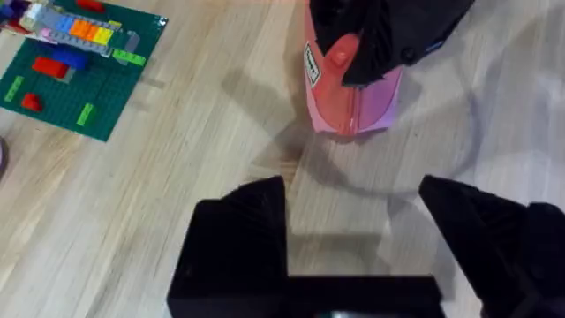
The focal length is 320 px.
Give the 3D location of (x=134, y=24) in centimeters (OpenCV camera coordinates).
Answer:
(-17.0, -16.1, 37.5)

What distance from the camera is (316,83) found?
0.278 meters

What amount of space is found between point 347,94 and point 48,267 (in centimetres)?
31.8

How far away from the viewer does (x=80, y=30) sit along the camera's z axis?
1.009ft

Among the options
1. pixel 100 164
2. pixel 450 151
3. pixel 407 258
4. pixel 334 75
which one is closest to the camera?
pixel 334 75

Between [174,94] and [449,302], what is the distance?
12.89 inches

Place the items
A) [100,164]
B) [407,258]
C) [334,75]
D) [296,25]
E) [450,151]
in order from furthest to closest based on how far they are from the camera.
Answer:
[296,25] → [100,164] → [450,151] → [407,258] → [334,75]

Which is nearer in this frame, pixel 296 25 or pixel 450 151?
pixel 450 151

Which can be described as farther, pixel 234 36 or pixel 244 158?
pixel 234 36

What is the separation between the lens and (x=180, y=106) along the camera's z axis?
342 millimetres

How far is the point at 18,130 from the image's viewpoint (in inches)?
13.88

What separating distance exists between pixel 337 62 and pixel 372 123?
3.43 inches

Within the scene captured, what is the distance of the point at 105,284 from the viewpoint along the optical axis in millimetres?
296

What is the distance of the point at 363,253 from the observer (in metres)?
0.282

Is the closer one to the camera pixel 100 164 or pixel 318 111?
pixel 318 111

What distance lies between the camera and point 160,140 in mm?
333

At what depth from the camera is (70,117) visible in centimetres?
34.7

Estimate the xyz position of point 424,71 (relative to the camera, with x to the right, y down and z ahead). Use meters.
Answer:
(0.146, -0.091, 0.326)

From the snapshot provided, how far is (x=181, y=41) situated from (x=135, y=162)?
147 millimetres

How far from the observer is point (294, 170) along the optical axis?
0.310 metres

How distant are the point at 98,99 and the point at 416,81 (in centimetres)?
33.6

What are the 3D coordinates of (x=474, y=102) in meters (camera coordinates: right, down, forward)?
(0.189, -0.058, 0.312)

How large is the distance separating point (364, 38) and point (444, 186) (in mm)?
97
